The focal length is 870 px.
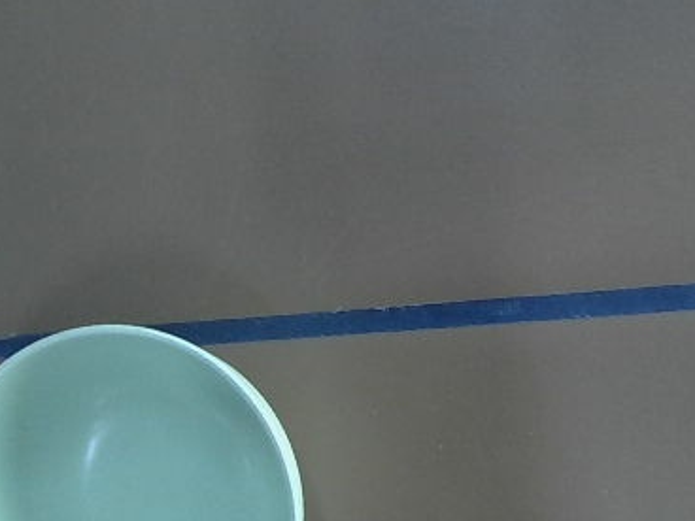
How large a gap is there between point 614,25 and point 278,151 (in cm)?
14.2

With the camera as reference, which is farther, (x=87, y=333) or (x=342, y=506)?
(x=342, y=506)

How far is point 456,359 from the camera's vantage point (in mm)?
341

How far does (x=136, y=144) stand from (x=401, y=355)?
0.14 metres

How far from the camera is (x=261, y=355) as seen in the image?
0.36 meters

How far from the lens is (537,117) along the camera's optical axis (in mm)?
336

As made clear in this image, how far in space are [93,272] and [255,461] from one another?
106mm

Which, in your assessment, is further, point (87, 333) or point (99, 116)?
point (99, 116)

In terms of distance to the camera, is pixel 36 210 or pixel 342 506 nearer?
pixel 342 506

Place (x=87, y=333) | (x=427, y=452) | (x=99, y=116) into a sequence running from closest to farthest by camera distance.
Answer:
(x=87, y=333) → (x=427, y=452) → (x=99, y=116)

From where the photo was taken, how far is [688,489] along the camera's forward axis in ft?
1.05

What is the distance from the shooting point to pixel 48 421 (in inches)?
13.89

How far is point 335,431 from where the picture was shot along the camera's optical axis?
1.153ft

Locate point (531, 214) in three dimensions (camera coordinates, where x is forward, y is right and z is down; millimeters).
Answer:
(336, 72, -18)

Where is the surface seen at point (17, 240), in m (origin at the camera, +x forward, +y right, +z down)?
(0.383, -0.139, -0.009)

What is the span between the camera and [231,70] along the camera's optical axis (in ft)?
1.19

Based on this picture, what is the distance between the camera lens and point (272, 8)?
361 mm

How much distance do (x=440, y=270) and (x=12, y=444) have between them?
0.18 meters

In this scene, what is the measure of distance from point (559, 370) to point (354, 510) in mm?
99

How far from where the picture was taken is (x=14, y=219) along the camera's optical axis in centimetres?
38.3

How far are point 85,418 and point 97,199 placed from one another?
0.09m

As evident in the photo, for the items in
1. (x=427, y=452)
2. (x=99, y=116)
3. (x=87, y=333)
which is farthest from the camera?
(x=99, y=116)

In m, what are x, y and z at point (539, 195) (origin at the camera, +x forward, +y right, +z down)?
(0.335, 0.075, -0.025)
